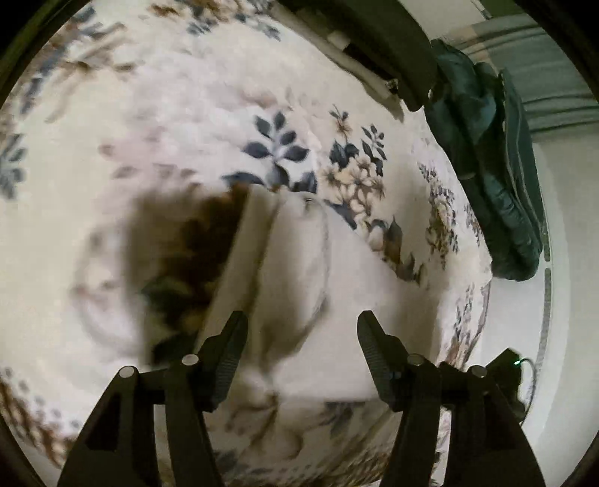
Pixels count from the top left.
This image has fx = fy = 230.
Q: Find the distance between the flowered bedspread seen at [168, 112] and the camera. Reply in plain English.
A: 13.1cm or so.
Q: What's the range from the camera to the point at [145, 291]? Reply in plain English.
A: I'd estimate 12.7cm.
Q: Does the camera see the point at [115, 171] at a greater distance than the point at [425, 221]? Answer yes or no.
A: no
Q: From this vantage point, how far off is the point at [124, 303]? Reply in plain English.
A: The camera is 11.7cm from the point at [124, 303].
Q: I'd like to know how much farther the point at [484, 158] is than the point at [297, 188] from where the camera is. Reply in plain English.
A: I'd say 16.4cm.
Q: what is distance of the point at [352, 416] to the camera
Reply in plain English.
A: Roughly 23.0cm.
Q: The flowered bedspread seen at [168, 112] is how far from the point at [425, 221]? Reply in plain English.
A: approx 37.9cm
